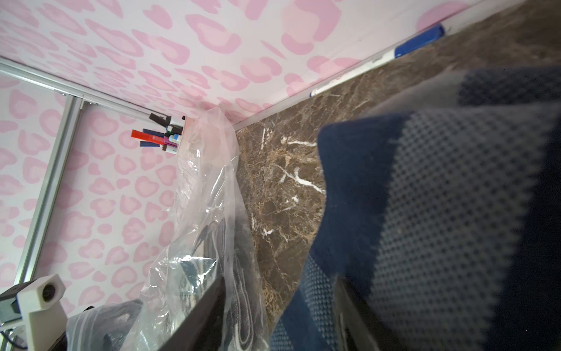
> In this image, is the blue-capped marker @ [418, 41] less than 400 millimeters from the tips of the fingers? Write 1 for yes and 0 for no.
1
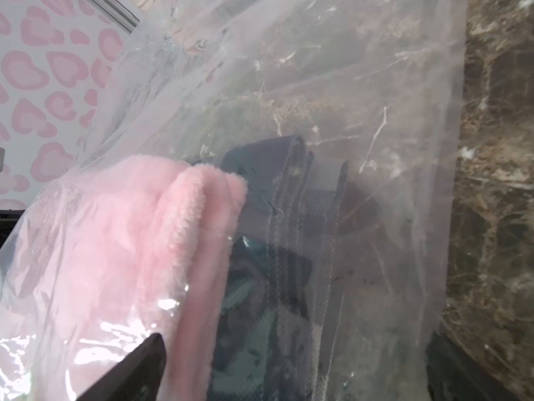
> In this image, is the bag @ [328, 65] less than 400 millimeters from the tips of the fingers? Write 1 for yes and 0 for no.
1
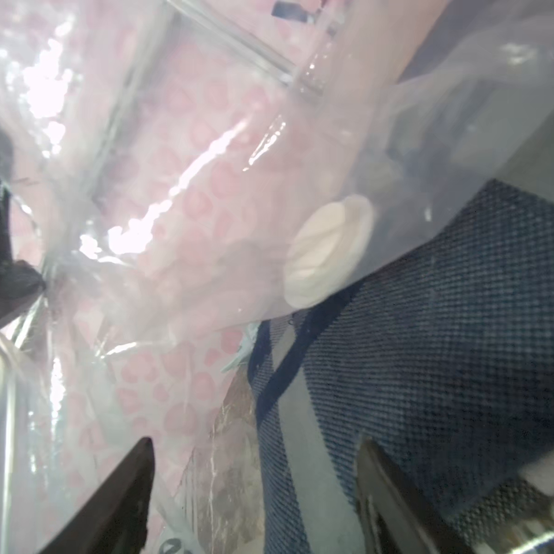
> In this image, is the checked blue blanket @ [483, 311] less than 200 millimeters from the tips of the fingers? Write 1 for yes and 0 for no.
1
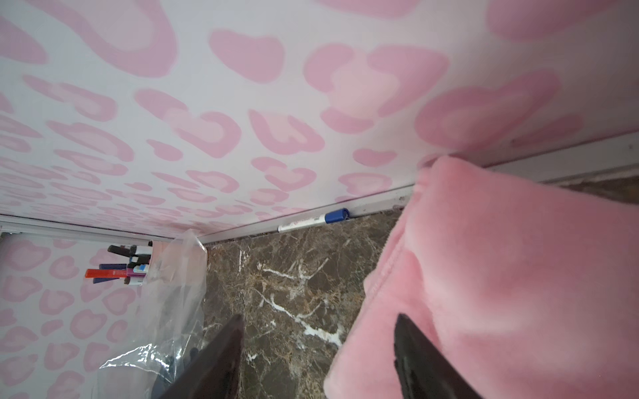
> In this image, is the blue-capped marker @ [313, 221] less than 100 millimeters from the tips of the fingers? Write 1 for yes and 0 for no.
0
